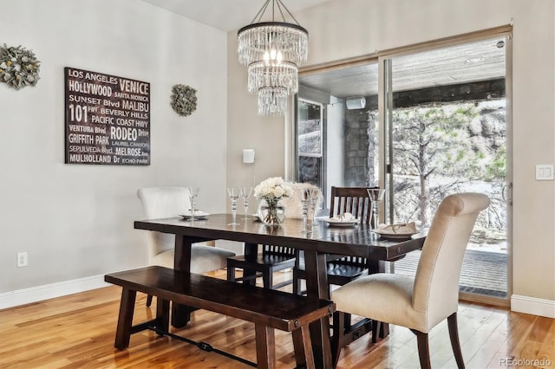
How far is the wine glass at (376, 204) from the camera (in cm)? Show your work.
Endpoints: (370, 188), (377, 228)
True span: about 23.3 cm
Span in pixels = sqrt((377 - 370)^2 + (228 - 188)^2) = 41 px
Focal length: about 430 px
Depth = focal length * true span / span in pixels = 430 * 23.3 / 41 = 244.4 cm
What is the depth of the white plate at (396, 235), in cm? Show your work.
Endpoints: (374, 232), (419, 232)
True span: about 22.9 cm
Span in pixels = 419 - 374 = 45 px
Depth = focal length * true span / span in pixels = 430 * 22.9 / 45 = 218.8 cm
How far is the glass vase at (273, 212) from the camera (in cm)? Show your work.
Endpoints: (257, 212), (285, 212)
True span: about 17.8 cm
Span in pixels = 285 - 257 = 28 px
Depth = focal length * true span / span in pixels = 430 * 17.8 / 28 = 273.4 cm
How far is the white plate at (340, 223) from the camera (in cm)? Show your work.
Endpoints: (321, 221), (358, 222)
True span: about 23.3 cm
Span in pixels = sqrt((358 - 321)^2 + (222 - 221)^2) = 37 px
Depth = focal length * true span / span in pixels = 430 * 23.3 / 37 = 270.8 cm
